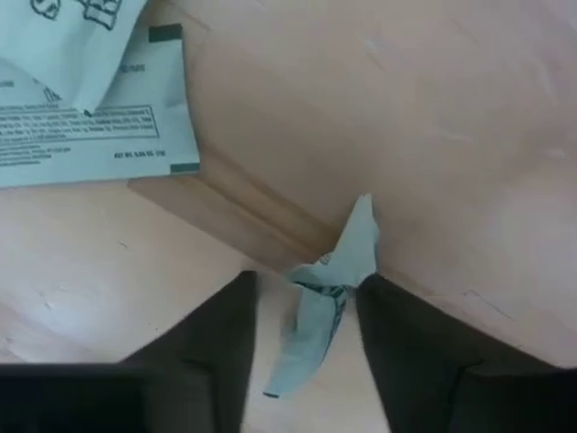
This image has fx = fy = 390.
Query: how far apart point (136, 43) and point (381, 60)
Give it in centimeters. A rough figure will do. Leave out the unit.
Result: 6
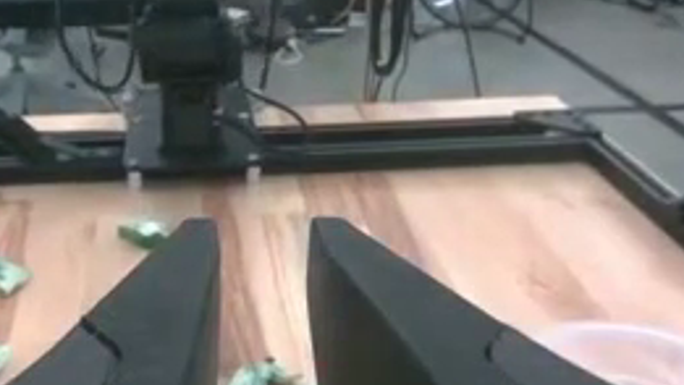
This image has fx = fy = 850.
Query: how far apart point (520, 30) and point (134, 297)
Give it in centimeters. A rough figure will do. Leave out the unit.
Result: 449
